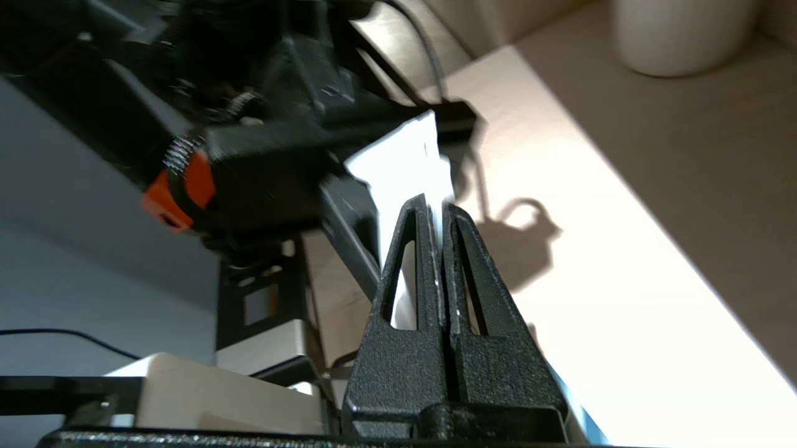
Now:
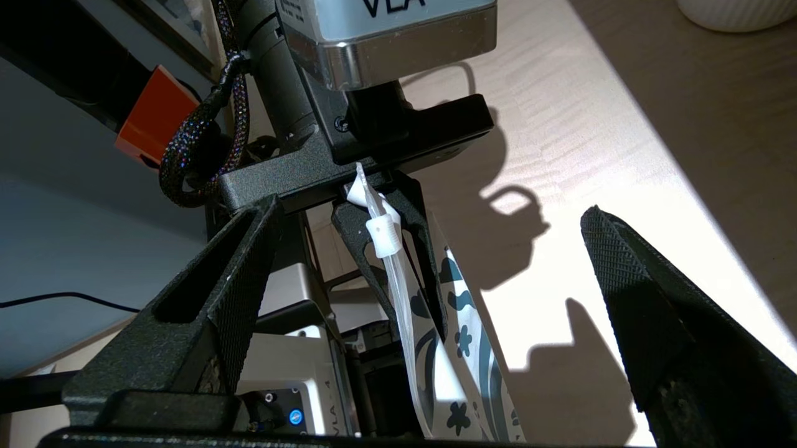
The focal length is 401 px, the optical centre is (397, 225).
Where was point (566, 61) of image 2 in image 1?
[530, 111]
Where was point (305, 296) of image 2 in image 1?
[300, 352]
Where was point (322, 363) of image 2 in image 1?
[310, 420]
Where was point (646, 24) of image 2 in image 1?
[598, 77]
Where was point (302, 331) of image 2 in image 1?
[295, 386]
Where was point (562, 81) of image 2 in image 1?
[526, 127]
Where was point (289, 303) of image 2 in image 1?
[285, 359]
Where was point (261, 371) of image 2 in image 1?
[237, 410]
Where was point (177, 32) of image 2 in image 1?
hidden
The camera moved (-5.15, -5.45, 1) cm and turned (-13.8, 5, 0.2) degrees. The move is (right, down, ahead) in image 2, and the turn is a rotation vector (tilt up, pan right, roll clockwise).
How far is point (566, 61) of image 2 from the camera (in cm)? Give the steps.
Match in image 1: (530, 111)
Lens distortion: small
With the camera's turn undone = (530, 111) rotated by (13.8, -5, -0.2) degrees = (503, 1)
Shift in x = 503 - 566 = -63 px
Pixels from centre = 503 - 397 = 106 px
Depth = (focal length * move right - pixels from centre * move ahead) / shift = (401 * (-5.15) - 106 * 1) / (-63) = (-2065.15 - 106) / (-63) = -2171.15 / (-63) = 34.5 cm
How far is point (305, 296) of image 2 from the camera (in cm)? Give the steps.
Match in image 1: (300, 352)
Lens distortion: small
With the camera's turn undone = (300, 352) rotated by (13.8, -5, -0.2) degrees = (268, 254)
Shift in y = 254 - 296 = -42 px
Pixels from centre = 254 - 225 = 29 px
Depth = (focal length * move down - pixels from centre * move ahead) / shift = (401 * (-5.45) - 29 * 1) / (-42) = (-2185.45 - 29) / (-42) = -2214.45 / (-42) = 52.7 cm
